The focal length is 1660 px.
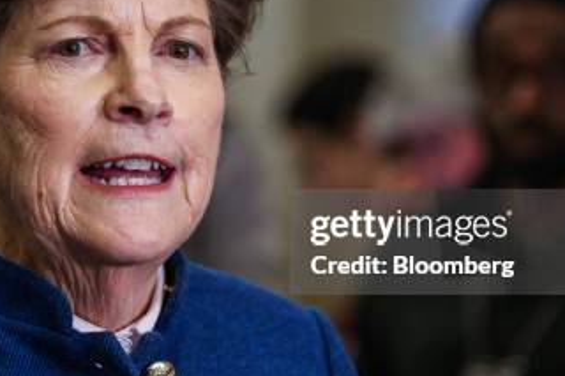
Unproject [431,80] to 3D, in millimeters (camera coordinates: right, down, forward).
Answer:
(430, -311, 4815)

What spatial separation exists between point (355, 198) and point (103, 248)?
0.46 m

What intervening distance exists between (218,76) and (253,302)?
0.33 metres

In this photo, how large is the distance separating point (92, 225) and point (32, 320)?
0.42 feet

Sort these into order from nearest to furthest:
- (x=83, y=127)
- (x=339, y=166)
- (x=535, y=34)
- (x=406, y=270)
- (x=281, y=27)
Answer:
(x=83, y=127), (x=406, y=270), (x=535, y=34), (x=339, y=166), (x=281, y=27)

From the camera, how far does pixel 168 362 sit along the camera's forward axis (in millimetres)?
1850

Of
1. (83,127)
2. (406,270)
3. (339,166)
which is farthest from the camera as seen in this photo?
(339,166)

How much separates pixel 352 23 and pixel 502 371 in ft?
11.5

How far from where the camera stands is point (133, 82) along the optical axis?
5.65 ft

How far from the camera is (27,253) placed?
5.91ft

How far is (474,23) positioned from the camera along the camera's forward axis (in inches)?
111

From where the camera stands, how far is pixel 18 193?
69.3 inches

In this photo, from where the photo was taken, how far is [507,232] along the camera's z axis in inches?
83.4

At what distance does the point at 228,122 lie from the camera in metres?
4.32

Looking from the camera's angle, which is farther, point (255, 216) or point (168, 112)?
point (255, 216)

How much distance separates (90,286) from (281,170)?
340 cm

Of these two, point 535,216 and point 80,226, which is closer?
point 80,226

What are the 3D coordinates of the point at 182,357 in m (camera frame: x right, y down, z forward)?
(-0.11, 0.19, 1.89)

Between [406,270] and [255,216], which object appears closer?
[406,270]

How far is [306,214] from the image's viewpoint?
2.10m

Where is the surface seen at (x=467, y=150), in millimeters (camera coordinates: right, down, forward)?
(454, -92, 4128)

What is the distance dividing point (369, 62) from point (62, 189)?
3.25 m

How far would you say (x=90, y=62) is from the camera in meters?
1.74
